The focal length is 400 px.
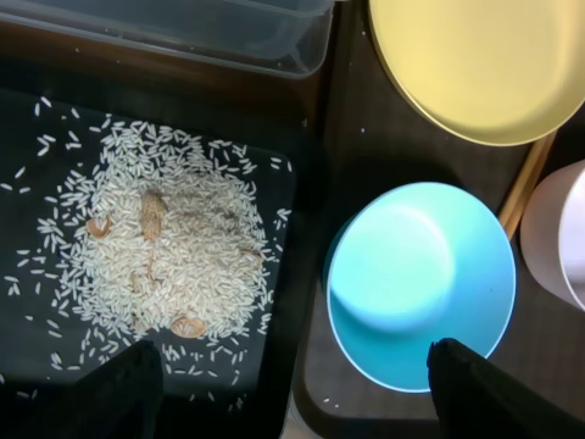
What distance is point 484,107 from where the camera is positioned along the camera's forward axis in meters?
0.277

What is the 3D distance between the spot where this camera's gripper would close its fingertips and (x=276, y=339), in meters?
0.155

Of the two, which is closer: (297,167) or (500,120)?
(297,167)

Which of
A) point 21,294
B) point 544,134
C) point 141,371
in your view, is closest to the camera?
point 141,371

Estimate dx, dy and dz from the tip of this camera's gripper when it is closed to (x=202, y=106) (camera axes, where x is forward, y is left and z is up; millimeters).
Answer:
(112, 46, 93)

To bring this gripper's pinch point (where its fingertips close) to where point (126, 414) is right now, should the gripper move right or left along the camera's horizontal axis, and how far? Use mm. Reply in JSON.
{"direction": "left", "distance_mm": 33}

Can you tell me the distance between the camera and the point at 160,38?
0.225m

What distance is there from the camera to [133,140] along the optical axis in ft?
0.746

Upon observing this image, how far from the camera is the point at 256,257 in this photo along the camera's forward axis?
0.245 m

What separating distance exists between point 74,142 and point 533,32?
1.036 ft

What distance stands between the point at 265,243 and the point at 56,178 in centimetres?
12.4

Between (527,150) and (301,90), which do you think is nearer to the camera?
(301,90)

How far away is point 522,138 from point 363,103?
0.112 metres

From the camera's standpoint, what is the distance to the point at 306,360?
0.845ft

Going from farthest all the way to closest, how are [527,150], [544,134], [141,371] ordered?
[527,150]
[544,134]
[141,371]

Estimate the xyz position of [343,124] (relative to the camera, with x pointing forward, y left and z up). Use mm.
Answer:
(257, -33, 61)

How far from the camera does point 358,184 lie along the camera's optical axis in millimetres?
261

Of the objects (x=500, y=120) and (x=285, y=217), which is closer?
(x=285, y=217)

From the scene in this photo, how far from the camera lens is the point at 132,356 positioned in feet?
0.272

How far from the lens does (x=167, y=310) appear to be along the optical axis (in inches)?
9.19

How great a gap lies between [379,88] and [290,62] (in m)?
0.062

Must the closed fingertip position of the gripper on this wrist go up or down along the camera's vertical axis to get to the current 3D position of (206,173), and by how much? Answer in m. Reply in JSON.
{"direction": "up", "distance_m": 0.061}

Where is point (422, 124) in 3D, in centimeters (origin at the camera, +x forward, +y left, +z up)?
(27.0, -8.9, 6.5)

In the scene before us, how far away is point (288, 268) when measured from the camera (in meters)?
0.248

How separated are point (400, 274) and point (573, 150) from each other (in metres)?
0.173

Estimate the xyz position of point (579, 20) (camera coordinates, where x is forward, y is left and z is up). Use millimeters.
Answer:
(280, -205, 143)

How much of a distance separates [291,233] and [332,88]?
9.6 centimetres
